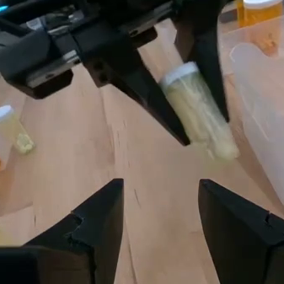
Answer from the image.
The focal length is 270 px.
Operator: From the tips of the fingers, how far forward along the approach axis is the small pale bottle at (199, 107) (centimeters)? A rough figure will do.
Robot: 6
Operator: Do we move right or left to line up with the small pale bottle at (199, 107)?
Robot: right
